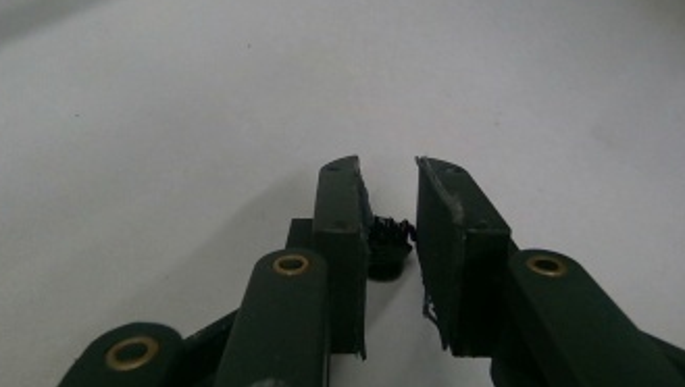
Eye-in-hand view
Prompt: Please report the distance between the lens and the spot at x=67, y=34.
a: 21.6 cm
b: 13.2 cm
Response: b

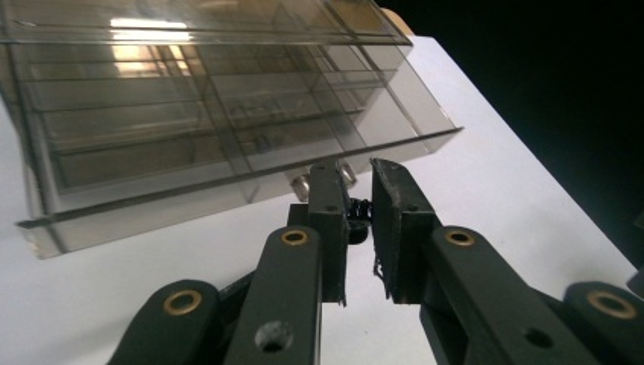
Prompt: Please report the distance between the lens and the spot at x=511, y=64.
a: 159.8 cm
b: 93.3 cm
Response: b

